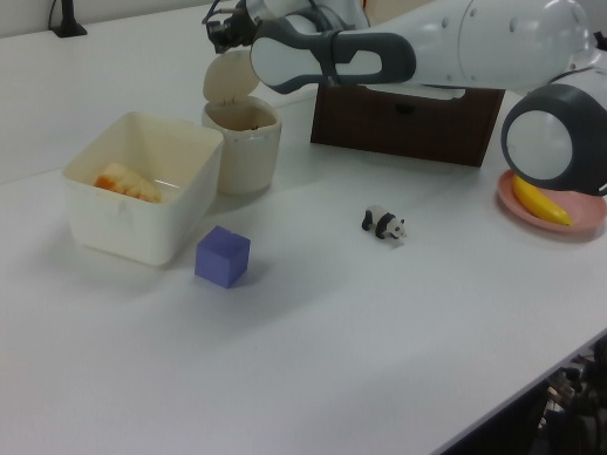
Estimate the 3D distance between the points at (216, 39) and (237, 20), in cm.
6.5
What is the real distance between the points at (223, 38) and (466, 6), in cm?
50.7
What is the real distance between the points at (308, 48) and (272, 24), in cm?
7.3
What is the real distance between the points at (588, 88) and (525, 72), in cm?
7.4
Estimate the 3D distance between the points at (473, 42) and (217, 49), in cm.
57.1
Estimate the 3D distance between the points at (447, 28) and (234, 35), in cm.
45.3
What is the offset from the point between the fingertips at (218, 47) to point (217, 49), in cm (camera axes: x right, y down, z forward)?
-0.1, 0.6, -1.0
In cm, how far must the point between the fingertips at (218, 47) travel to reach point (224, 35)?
5.3
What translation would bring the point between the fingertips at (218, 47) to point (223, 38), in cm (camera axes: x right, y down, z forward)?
1.1, -0.6, -5.4
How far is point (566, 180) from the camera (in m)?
0.664
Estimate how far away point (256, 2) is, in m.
1.040
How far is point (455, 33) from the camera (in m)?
0.771
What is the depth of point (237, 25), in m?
1.109
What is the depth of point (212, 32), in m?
1.134
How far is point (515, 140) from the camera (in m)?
0.685
